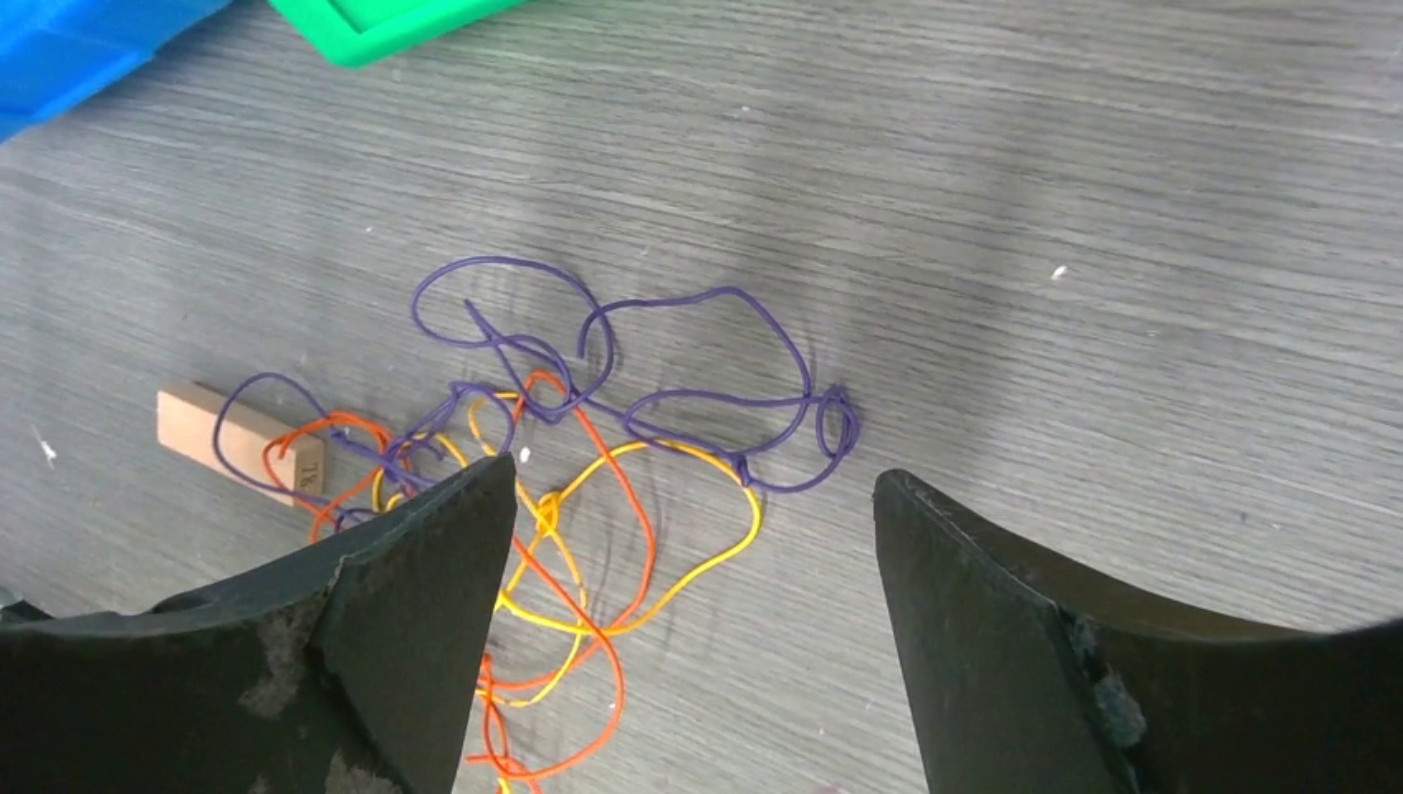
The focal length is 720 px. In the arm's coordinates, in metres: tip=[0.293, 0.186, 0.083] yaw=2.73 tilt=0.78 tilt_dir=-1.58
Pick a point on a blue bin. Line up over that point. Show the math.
Blue bin: pixel (75, 42)
Where the gripper would land: (778, 417)
Gap right in the picture ≈ -0.217 m
Gap up in the picture ≈ 0.113 m
Picture right, in the arm's axes = (cos(yaw), sin(yaw)) = (cos(2.73), sin(2.73)) = (-0.916, 0.400)
Picture up, in the arm's axes = (-sin(yaw), cos(yaw)) = (-0.400, -0.916)
Move = gap right × picture right + gap up × picture up = -0.217 × (-0.916, 0.400) + 0.113 × (-0.400, -0.916) = (0.154, -0.190) m
Target = tip + move = (0.293, 0.186) + (0.154, -0.190) = (0.447, -0.004) m
Length of the move = √(0.154² + (-0.190)²) = 0.245 m
Lined up to begin with (within 0.02 m)? 0.245 ≥ 0.02, so no
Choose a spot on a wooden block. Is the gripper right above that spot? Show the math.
Wooden block: pixel (187, 404)
Where the gripper would land: (778, 417)
Gap right in the picture ≈ -0.237 m
Gap up in the picture ≈ -0.011 m
Picture right, in the arm's axes = (cos(yaw), sin(yaw)) = (cos(2.73), sin(2.73)) = (-0.916, 0.400)
Picture up, in the arm's axes = (-sin(yaw), cos(yaw)) = (-0.400, -0.916)
Move = gap right × picture right + gap up × picture up = -0.237 × (-0.916, 0.400) + (-0.011) × (-0.400, -0.916) = (0.221, -0.085) m
Target = tip + move = (0.293, 0.186) + (0.221, -0.085) = (0.514, 0.101) m
Length of the move = √(0.221² + (-0.085)²) = 0.237 m
Lined up (within 0.02 m)? 0.237 ≥ 0.02, so no
